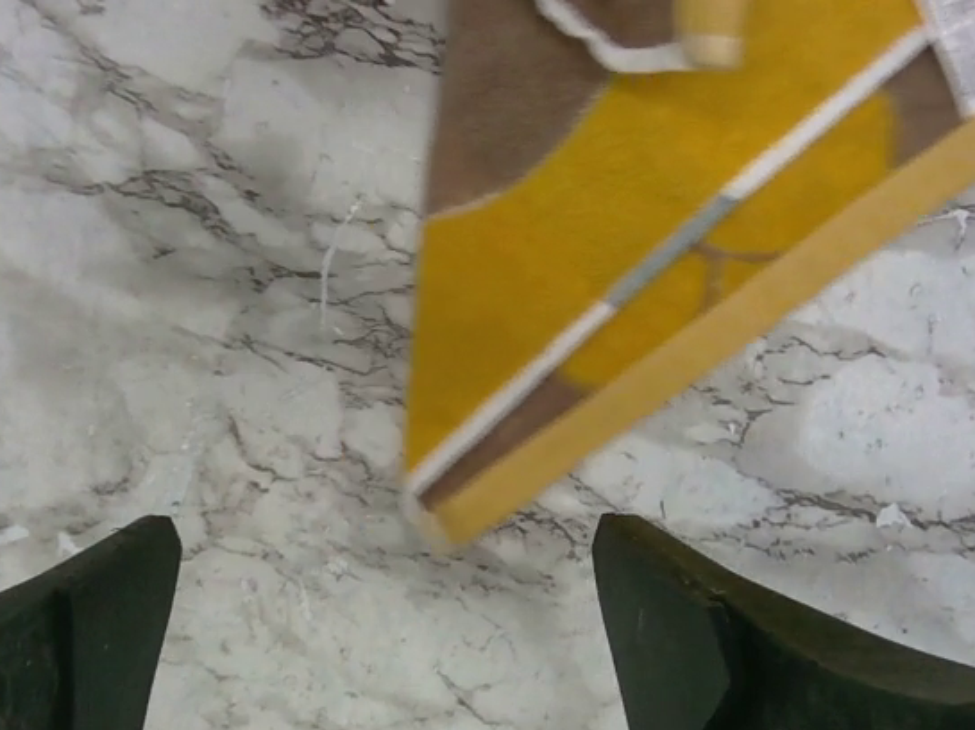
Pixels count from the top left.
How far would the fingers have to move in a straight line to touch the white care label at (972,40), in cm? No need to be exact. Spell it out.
Twenty-one centimetres.

